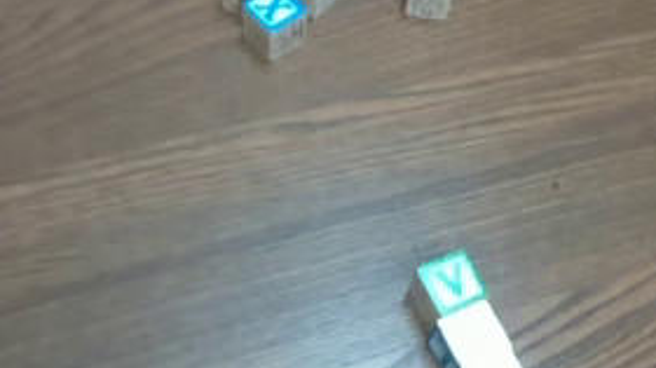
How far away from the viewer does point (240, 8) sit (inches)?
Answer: Roughly 20.0in from the viewpoint.
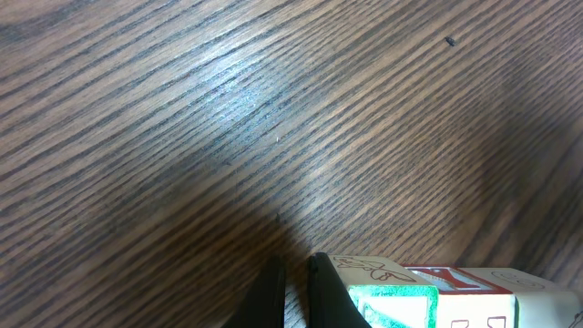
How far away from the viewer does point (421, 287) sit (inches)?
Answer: Roughly 3.2in from the viewpoint.
